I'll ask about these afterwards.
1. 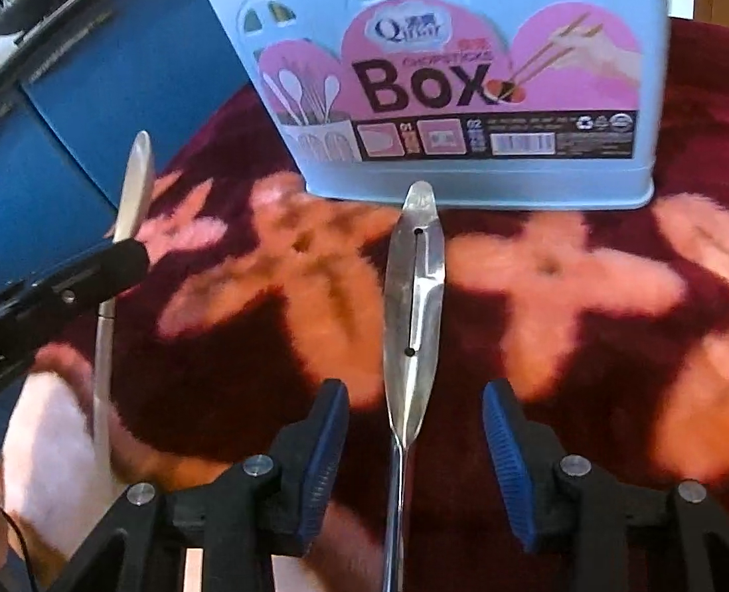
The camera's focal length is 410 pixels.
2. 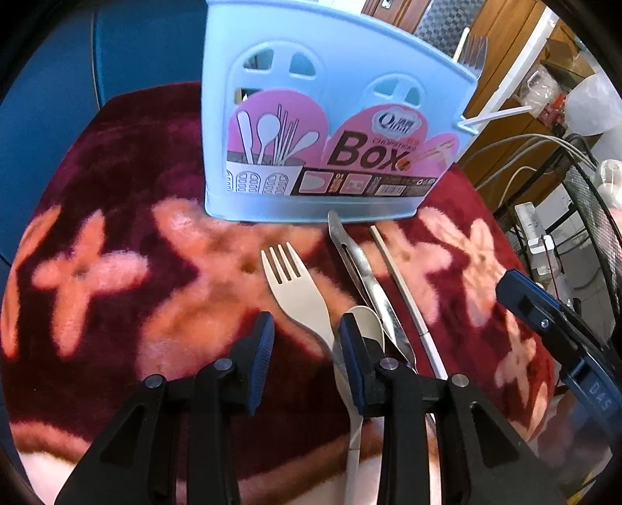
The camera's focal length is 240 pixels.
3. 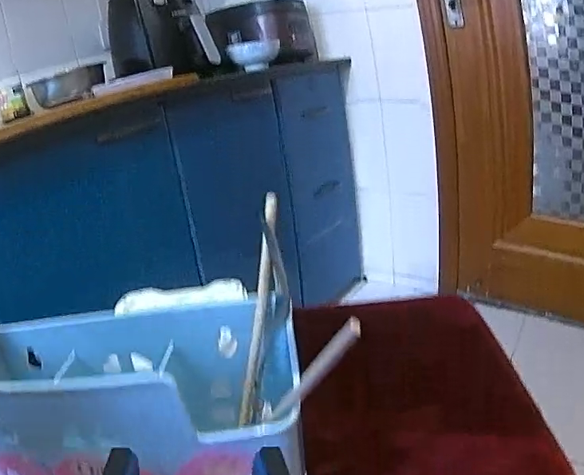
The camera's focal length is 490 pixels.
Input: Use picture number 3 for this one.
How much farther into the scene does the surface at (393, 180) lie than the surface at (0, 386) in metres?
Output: 1.432
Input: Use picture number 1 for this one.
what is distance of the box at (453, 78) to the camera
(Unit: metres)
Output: 0.135
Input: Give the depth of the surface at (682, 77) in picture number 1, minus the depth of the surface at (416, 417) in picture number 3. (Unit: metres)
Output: -0.152
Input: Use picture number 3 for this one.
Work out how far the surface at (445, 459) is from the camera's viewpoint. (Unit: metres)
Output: 0.302
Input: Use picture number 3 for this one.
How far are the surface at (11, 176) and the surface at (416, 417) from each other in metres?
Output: 0.674
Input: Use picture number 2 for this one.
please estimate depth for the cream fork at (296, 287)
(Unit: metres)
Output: 0.138
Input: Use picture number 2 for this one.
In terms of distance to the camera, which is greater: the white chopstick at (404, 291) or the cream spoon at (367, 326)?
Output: white chopstick
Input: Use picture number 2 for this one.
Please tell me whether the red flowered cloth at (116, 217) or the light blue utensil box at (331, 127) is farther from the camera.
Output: red flowered cloth
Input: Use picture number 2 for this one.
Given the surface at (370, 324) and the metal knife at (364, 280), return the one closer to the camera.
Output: surface at (370, 324)
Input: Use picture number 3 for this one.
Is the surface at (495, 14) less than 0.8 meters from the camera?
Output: No
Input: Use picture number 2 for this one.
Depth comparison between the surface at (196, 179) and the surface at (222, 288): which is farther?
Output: surface at (196, 179)
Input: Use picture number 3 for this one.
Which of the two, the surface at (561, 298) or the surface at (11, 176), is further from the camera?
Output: surface at (561, 298)
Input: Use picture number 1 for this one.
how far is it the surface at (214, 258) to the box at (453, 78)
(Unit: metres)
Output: 0.160
